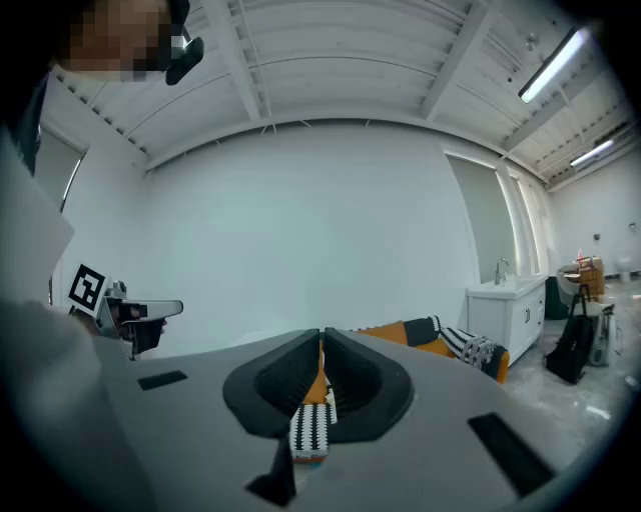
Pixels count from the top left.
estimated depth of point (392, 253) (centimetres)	114
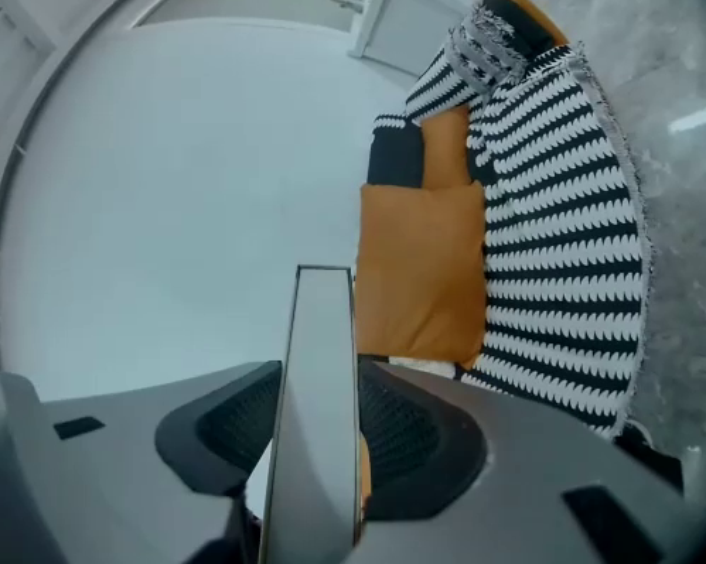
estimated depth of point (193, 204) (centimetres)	54
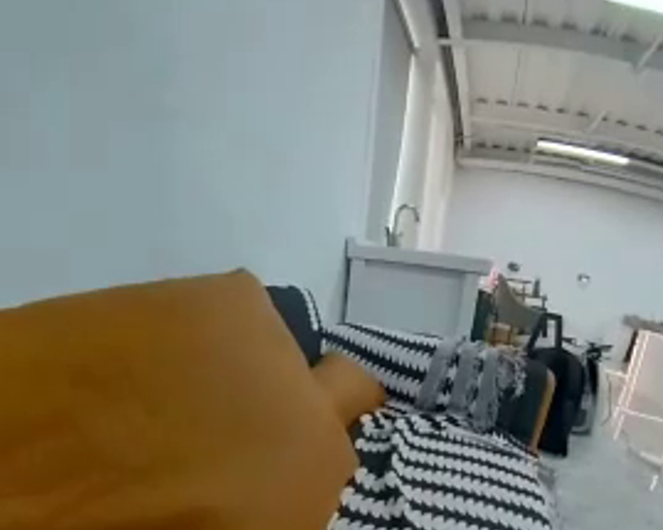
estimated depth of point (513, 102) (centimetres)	431
